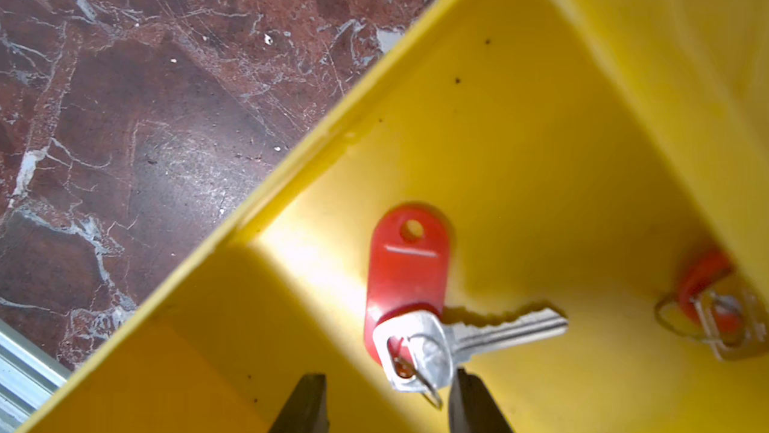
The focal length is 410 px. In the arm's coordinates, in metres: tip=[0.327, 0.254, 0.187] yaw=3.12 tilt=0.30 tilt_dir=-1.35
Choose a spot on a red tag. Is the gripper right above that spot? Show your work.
Red tag: at (409, 238)
Spot straight below the gripper: (394, 335)
Offset right in the image ≈ 0.003 m
Offset up in the image ≈ 0.026 m
Image right, in the arm's axes = (cos(yaw), sin(yaw)) = (cos(3.12), sin(3.12)) = (-1.000, 0.022)
Image up, in the arm's axes = (-sin(yaw), cos(yaw)) = (-0.022, -1.000)
Move = offset right · image right + offset up · image up = 0.003 · (-1.000, 0.022) + 0.026 · (-0.022, -1.000) = (-0.004, -0.026) m
Target = tip + move = (0.327, 0.254) + (-0.004, -0.026) = (0.323, 0.228) m
Distance to move = √((-0.004)² + (-0.026)²) = 0.026 m
Lined up (within 0.02 m)? 0.026 ≥ 0.02, so no
